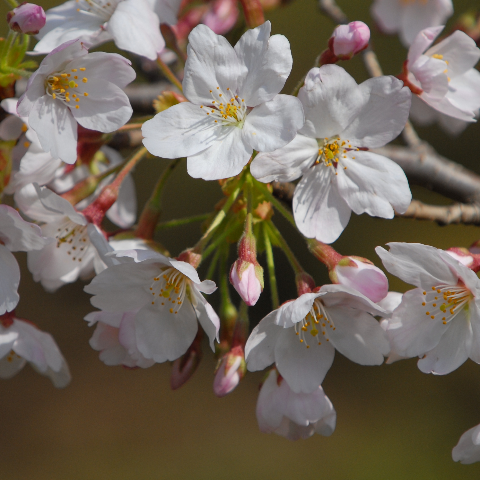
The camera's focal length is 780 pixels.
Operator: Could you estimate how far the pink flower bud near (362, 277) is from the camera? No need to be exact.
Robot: That's 16 cm.
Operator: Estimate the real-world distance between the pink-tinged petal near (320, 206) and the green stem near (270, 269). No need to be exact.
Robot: About 2 cm, straight-line.
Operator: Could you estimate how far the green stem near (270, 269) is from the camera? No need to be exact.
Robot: 18 cm.
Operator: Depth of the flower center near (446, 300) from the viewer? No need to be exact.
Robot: 17 cm or so.
